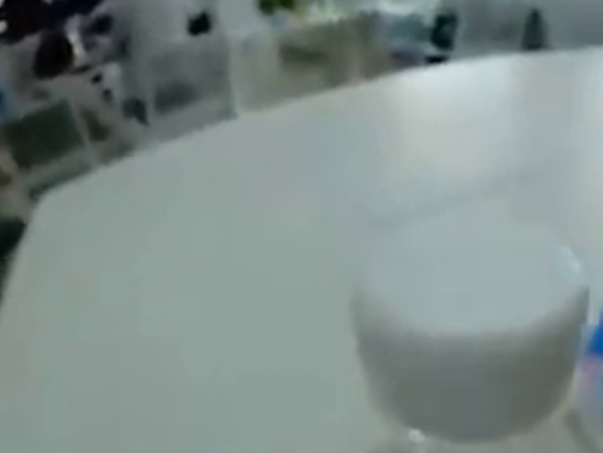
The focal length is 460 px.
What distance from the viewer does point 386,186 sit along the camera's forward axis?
51.1 cm

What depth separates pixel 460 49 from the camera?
2.127 meters

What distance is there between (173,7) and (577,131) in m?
2.186

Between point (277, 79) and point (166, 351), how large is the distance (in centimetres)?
293.8

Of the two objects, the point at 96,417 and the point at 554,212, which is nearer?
the point at 96,417

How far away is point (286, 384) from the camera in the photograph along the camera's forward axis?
0.292 m

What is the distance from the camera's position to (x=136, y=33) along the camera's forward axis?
214.2 centimetres

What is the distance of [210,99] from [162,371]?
2.014 meters

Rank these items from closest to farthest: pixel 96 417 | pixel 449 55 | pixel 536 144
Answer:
pixel 96 417 → pixel 536 144 → pixel 449 55

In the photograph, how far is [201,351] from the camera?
340 mm

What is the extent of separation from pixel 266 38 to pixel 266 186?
264.4 cm

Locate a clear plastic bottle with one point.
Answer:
(469, 421)

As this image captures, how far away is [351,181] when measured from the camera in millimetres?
539

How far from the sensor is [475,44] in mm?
2101

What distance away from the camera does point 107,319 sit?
0.409 metres

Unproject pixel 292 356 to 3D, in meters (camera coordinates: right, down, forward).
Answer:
(-0.008, 0.088, 0.314)

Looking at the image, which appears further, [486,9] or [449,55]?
[449,55]

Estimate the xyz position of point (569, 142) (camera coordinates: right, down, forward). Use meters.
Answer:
(0.346, -0.121, 0.534)
